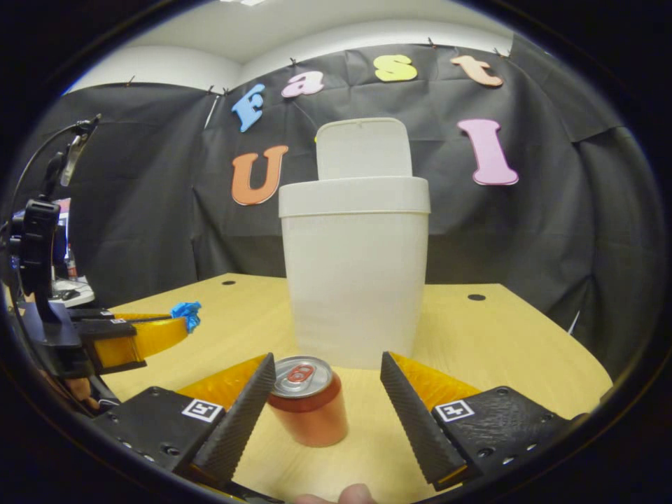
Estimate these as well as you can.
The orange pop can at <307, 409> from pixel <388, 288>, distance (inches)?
7.5
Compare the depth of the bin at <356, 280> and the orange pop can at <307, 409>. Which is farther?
bin
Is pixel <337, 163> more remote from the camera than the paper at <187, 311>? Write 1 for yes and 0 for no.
1
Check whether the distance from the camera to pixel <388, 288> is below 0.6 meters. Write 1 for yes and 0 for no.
1
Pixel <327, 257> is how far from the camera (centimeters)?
28.0
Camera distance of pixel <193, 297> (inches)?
24.6
